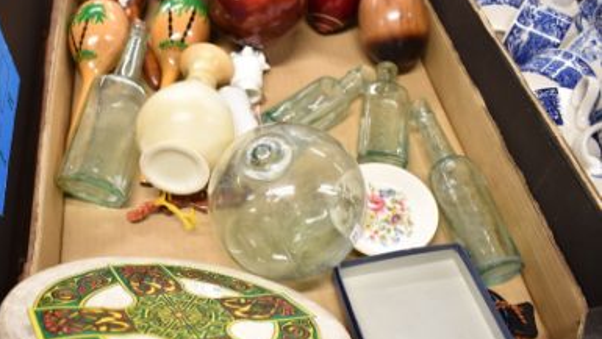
Q1. Can the hand, opened 2 inches, get around the cream ceramic vase at 186,124? Return JSON.
A1. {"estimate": false}

Q2. How far is the small glass bottle at 108,132 from where the picture was taken? [inches] Roughly is fine. Return JSON.
A2. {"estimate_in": 35}

Q3. Need depth of the clear glass bottle at 466,203 from the camera. [inches] Roughly is fine. Return JSON.
A3. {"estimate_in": 34}

Q4. Tell me how far into the scene the cream ceramic vase at 186,124 sits, measured from the camera. [inches] Roughly is fine. Return JSON.
A4. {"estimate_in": 32}

Q5. Please report the distance between the lens and the blue gift box at 424,321. [inches] Roughly is fine. Return JSON.
A5. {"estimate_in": 31}

